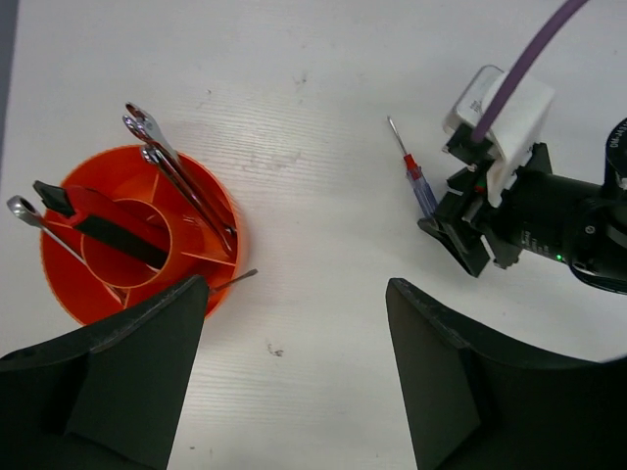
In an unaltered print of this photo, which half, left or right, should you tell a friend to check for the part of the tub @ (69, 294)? left
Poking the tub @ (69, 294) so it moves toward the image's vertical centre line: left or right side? left
